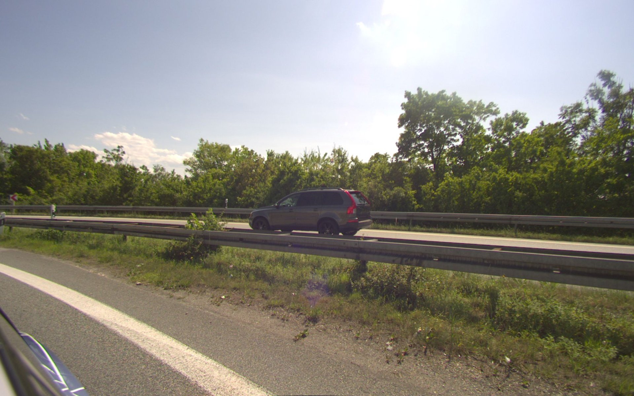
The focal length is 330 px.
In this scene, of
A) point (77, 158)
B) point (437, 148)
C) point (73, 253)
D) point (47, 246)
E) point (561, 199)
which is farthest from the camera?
point (77, 158)

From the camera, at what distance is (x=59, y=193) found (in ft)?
107

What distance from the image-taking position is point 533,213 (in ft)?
46.7

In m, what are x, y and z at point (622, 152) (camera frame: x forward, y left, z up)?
(16.03, -15.11, 2.09)

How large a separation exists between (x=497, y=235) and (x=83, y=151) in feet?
147

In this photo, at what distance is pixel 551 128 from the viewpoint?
18719 millimetres

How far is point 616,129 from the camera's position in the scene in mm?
14190

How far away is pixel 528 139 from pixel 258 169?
17919mm

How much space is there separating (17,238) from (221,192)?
12794mm

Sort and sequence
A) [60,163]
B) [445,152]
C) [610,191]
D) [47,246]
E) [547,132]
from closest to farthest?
[47,246]
[610,191]
[547,132]
[445,152]
[60,163]

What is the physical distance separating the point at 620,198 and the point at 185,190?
26.5 metres

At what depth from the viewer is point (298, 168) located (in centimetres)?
2085

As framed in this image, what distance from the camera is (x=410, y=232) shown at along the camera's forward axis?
13939 mm

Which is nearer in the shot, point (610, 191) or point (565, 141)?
point (610, 191)

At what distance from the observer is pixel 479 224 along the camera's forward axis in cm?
1483

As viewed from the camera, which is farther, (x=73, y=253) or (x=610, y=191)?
(x=610, y=191)

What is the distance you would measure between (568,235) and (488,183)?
14.8 feet

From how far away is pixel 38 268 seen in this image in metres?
7.27

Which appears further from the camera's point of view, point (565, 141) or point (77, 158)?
point (77, 158)

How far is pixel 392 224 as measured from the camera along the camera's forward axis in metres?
10.2

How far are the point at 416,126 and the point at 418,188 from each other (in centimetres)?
615

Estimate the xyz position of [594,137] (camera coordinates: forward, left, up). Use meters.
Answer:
(17.14, -14.68, 3.02)

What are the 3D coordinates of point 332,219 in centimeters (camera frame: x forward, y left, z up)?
(1083, -65, -72)
